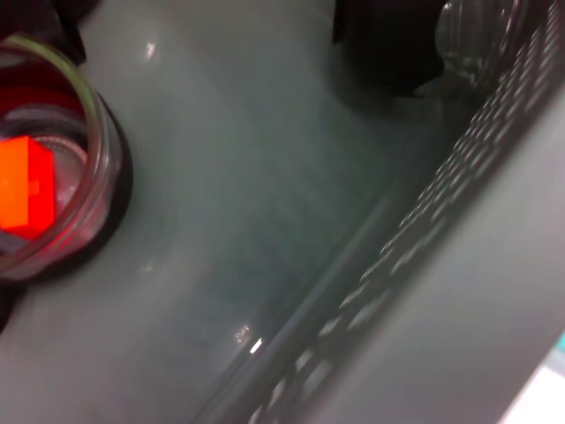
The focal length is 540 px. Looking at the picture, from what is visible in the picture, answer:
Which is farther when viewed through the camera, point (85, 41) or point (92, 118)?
point (85, 41)

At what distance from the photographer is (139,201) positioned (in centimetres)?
19.5

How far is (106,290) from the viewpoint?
0.189 m

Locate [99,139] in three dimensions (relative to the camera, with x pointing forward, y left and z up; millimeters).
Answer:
(146, 48, 21)

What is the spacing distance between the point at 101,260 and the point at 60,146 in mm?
44

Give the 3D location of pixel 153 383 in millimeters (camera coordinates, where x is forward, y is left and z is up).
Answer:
(182, 41, -57)

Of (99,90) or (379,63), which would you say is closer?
(379,63)

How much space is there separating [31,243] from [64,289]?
0.052 m

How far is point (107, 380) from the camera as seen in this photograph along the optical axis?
18.2cm

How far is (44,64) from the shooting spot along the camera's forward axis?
0.159 m

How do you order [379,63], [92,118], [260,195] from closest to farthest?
[92,118] < [379,63] < [260,195]

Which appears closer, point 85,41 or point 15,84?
point 15,84

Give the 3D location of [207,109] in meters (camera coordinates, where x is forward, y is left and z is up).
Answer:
(0.203, 0.026, 0.040)

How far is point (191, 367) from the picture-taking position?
0.182 m

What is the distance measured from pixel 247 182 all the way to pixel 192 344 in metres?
0.060

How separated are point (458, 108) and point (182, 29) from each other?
10.9cm

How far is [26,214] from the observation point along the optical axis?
0.174 m

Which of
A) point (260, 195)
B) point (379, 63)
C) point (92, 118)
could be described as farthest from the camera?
point (260, 195)

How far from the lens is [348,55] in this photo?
0.203 metres

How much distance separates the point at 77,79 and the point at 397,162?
0.361 feet

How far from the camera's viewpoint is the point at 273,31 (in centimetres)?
20.6

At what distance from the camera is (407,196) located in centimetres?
19.0

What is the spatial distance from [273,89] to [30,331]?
0.398 ft
